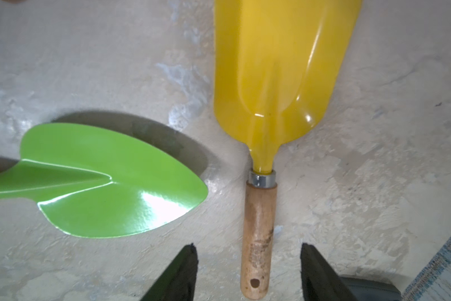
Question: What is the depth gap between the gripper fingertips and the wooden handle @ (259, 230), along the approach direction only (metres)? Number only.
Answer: 0.030

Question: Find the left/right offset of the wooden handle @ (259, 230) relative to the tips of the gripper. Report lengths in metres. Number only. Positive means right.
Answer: +0.007

